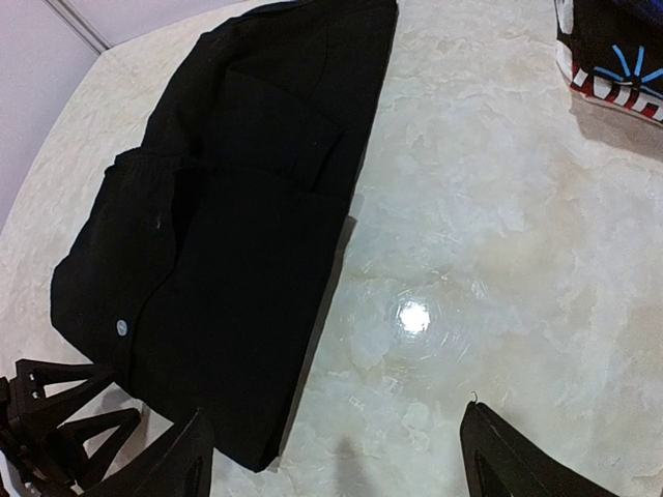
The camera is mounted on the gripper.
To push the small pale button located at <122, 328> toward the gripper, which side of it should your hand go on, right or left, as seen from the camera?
Left.
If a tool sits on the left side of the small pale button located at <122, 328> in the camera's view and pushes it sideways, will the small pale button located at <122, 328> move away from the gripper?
No.
